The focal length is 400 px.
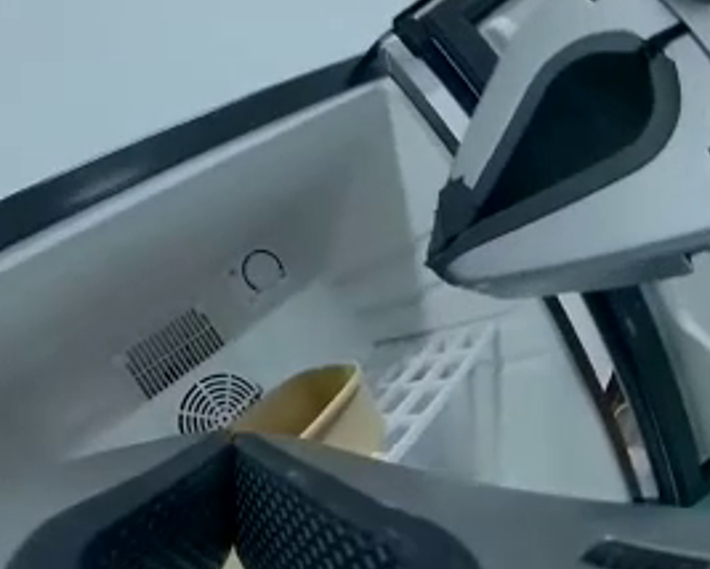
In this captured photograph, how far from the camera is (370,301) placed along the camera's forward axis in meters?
0.414

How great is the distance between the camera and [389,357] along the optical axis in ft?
1.373

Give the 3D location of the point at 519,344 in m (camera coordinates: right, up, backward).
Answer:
(0.131, -0.048, -0.328)

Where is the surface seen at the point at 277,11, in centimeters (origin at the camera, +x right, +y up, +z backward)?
(-16.8, 71.5, -89.9)

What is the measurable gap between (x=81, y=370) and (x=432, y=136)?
338 mm

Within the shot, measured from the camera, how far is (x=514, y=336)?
0.328 metres

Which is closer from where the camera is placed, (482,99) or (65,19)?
(482,99)

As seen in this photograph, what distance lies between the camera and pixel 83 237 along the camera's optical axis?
0.144 metres

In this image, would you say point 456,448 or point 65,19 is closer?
point 456,448

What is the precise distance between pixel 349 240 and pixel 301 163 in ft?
0.388

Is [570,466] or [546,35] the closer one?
[546,35]

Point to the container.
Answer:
(309, 405)

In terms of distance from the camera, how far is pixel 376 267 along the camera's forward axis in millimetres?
383

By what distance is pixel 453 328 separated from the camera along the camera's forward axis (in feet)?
1.207

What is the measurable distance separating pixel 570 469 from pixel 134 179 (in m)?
0.412

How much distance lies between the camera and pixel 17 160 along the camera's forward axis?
0.521 m

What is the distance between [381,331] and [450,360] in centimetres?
11.5

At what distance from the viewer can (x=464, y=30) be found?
237 mm
